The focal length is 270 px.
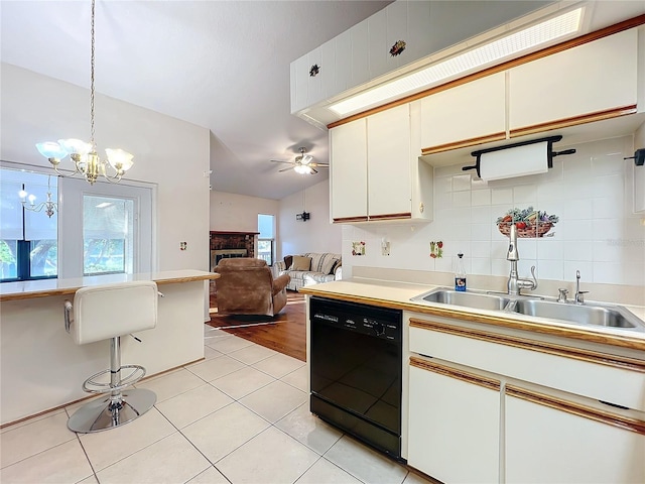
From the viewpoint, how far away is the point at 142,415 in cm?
196

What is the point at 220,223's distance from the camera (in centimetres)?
719

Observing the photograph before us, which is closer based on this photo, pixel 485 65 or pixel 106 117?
pixel 485 65

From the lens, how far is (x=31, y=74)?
8.96 ft

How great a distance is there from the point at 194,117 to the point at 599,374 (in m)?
4.56

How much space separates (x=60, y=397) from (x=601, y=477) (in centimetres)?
320

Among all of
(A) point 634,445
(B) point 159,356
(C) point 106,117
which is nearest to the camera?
(A) point 634,445

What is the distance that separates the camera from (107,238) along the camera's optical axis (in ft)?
11.1

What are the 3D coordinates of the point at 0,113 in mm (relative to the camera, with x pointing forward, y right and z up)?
(2594, -3075, 1227)

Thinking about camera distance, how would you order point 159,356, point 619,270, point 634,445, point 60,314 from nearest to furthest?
point 634,445 → point 619,270 → point 60,314 → point 159,356

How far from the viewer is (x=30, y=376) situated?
1950 mm

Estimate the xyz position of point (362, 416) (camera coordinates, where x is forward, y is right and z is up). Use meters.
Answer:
(1.61, 0.24, -1.04)

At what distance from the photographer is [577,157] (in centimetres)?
152

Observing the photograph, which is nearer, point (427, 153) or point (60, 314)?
point (427, 153)

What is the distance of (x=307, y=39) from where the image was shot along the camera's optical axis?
8.27 feet

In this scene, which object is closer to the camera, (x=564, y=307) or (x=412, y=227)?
(x=564, y=307)

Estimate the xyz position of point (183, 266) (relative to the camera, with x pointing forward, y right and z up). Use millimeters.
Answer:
(3918, -1999, -356)

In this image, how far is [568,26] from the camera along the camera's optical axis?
121 cm

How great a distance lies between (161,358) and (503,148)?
3246 mm

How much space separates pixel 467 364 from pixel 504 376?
0.47ft

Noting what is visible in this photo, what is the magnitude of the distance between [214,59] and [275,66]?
62cm

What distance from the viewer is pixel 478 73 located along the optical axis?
59.3 inches

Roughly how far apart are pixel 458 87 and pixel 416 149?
0.40 m
